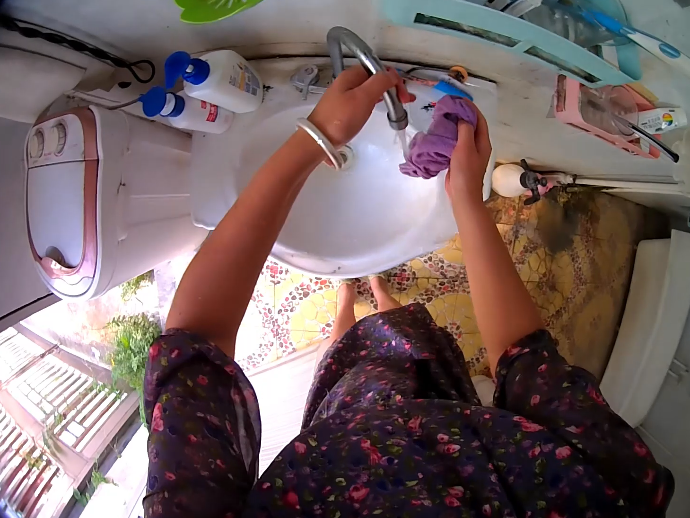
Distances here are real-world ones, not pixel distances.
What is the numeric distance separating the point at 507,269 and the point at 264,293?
119.4cm

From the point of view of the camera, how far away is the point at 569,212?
4.272 feet

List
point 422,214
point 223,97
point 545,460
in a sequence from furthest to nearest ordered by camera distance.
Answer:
1. point 422,214
2. point 223,97
3. point 545,460

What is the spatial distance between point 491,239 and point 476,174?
86 millimetres

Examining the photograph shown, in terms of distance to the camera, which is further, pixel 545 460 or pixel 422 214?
pixel 422 214

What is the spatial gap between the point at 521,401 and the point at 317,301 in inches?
46.63

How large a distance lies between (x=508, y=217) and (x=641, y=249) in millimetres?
1214

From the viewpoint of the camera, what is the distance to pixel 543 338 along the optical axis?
0.30m

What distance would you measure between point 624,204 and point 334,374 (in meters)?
2.07

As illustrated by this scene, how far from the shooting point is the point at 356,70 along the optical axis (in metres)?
0.24

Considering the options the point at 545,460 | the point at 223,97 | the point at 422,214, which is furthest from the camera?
the point at 422,214

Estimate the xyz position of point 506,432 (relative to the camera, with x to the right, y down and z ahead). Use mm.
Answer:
(142, 158, 198)

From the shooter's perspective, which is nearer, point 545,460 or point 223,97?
point 545,460

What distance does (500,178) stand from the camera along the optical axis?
1141 millimetres

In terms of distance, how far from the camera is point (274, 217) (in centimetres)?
26.5

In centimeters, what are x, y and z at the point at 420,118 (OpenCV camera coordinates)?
(13.2, -25.5, 47.3)

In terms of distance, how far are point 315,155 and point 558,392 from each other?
33.3cm

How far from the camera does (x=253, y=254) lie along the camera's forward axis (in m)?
0.27

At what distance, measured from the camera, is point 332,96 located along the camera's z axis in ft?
0.78

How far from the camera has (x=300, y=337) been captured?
142.6 centimetres

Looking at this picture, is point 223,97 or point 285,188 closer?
point 285,188

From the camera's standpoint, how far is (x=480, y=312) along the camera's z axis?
0.36 meters

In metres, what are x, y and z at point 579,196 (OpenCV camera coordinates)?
(1.353, -0.369, 1.262)
